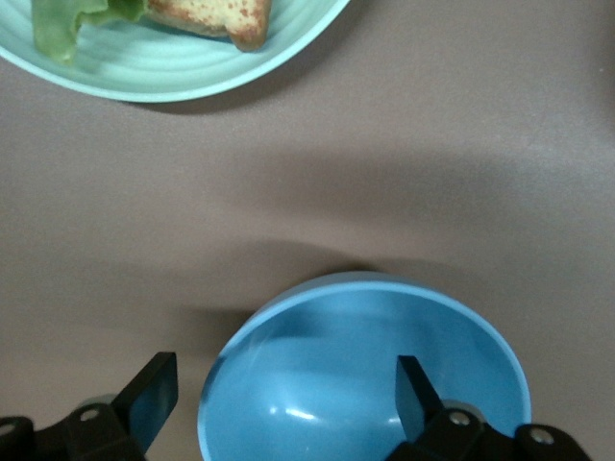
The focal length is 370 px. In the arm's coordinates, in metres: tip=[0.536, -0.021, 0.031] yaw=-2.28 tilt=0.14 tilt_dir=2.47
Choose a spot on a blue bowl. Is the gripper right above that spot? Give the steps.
Blue bowl: at (300, 388)
Going straight down, the gripper lands at: (290, 341)
Gap right in the image ≈ 0.004 m
Gap up in the image ≈ -0.028 m
Image right, in the arm's axes = (cos(yaw), sin(yaw)) = (cos(-2.28), sin(-2.28)) = (-0.651, -0.759)
Image up, in the arm's axes = (-sin(yaw), cos(yaw)) = (0.759, -0.651)
Move = gap right × image right + gap up × image up = 0.004 × (-0.651, -0.759) + (-0.028) × (0.759, -0.651) = (-0.024, 0.015) m
Target = tip + move = (0.536, -0.021) + (-0.024, 0.015) = (0.512, -0.006) m
Distance to move = √((-0.024)² + 0.015²) = 0.028 m
Lined up (within 0.02 m)? 0.028 ≥ 0.02, so no
